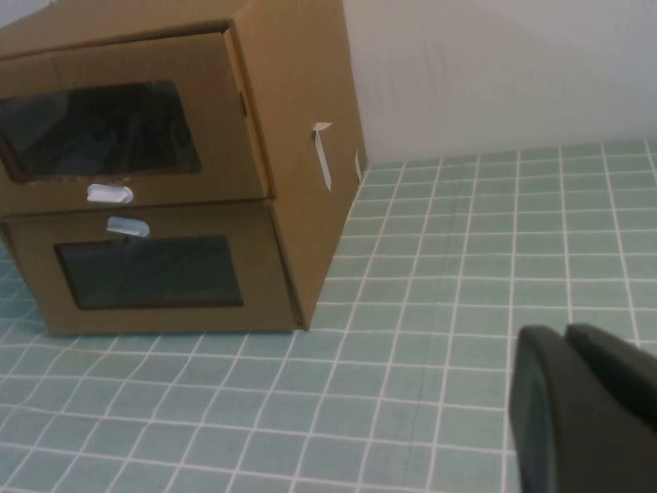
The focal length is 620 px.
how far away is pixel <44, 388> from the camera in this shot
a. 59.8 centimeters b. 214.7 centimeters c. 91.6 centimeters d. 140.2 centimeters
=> a.
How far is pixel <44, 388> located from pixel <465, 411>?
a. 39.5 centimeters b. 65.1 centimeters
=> a.
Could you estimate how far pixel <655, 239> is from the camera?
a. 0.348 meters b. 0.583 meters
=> b.
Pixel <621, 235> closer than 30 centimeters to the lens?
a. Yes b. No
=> b.
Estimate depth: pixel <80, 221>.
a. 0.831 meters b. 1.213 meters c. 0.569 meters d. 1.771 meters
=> c.
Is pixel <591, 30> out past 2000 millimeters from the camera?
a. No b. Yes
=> a.
